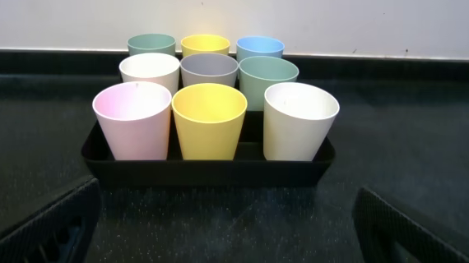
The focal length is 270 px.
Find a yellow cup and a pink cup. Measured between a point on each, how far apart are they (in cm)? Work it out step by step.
Yellow cup: at (208, 103), depth ≈ 29.7 cm
Pink cup: at (132, 108), depth ≈ 28.8 cm
Offset in the image plane ≈ 8.3 cm
Depth offset = 29.7 - 28.8 = 0.9 cm
Total distance = √(offset in the image plane² + depth offset²) = √(8.3² + 0.9²) = 8.3 cm
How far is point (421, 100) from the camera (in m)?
0.467
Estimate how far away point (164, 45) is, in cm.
42.8
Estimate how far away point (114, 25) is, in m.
0.445
